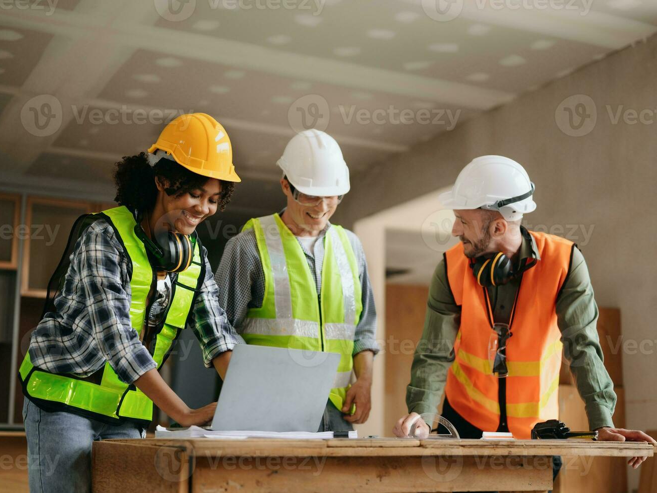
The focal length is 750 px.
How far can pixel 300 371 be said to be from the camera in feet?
5.65

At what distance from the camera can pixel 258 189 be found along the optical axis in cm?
748

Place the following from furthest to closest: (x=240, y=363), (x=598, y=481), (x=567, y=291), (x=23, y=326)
(x=23, y=326) → (x=598, y=481) → (x=567, y=291) → (x=240, y=363)

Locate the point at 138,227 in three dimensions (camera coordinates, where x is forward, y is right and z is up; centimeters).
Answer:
(200, -50, 5)

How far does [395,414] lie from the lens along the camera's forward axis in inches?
420

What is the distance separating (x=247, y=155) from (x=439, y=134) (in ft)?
5.45

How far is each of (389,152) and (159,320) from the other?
15.6ft

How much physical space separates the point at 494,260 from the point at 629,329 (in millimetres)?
2348

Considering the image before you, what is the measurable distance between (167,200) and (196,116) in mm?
279

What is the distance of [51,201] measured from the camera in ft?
23.2

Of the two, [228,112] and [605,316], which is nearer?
[605,316]

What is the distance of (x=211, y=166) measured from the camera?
213cm

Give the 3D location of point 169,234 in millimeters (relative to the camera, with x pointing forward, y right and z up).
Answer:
(2013, -422, 31)

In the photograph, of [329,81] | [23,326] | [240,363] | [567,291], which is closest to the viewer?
[240,363]

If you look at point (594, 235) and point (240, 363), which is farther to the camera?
point (594, 235)

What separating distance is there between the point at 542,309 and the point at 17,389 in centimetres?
580

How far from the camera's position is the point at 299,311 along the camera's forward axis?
2.71 metres

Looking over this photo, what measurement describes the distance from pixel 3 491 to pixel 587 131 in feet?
12.9

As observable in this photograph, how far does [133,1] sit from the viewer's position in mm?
4038

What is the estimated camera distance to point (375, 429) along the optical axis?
691 centimetres

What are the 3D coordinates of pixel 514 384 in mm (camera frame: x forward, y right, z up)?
(2445, 608, -448)

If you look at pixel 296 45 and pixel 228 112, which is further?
pixel 228 112

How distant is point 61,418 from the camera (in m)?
1.83
